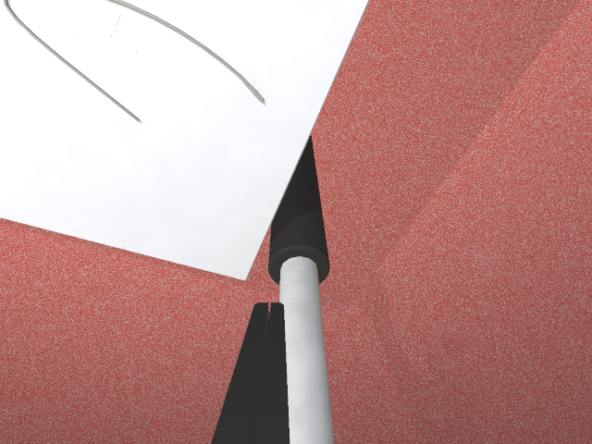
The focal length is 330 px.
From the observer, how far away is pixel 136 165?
396 millimetres

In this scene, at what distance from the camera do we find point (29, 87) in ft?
1.119

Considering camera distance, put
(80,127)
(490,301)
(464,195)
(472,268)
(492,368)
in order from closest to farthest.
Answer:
(80,127), (464,195), (472,268), (490,301), (492,368)

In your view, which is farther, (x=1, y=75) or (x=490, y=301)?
(x=490, y=301)

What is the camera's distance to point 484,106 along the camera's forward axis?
126.9 centimetres

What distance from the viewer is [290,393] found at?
0.303 meters

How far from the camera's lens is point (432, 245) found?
1686 millimetres

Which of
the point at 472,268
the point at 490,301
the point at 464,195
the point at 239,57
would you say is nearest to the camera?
the point at 239,57

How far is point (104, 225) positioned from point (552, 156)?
1.678 m

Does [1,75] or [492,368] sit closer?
[1,75]

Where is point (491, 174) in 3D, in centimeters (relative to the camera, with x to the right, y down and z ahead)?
(86.0, -20.9, 144.5)

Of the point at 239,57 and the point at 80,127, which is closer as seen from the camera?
the point at 239,57

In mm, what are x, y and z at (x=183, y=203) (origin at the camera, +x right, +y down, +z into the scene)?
(-147, -24, 430)

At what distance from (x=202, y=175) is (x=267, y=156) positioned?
86mm

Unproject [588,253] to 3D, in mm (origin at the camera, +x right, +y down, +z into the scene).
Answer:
(1548, 169, 1739)

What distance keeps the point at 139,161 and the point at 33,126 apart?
113mm

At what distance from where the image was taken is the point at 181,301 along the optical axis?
75.08 inches

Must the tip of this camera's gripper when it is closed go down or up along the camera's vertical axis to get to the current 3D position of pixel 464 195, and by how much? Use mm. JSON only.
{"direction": "up", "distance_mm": 149}

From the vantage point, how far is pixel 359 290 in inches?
74.04

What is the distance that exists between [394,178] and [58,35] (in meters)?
1.315

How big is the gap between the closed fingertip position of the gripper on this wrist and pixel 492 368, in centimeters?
290.7

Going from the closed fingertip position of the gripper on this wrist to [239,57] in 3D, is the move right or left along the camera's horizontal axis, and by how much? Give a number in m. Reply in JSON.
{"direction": "left", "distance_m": 0.048}

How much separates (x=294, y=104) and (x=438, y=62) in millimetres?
1060

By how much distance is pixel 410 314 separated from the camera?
2.012m

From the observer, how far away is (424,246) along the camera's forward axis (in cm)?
168.9

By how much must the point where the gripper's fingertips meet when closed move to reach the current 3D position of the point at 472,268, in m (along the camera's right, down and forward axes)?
(0.967, 0.226, 1.684)

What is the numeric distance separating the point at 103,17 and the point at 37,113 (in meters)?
0.135
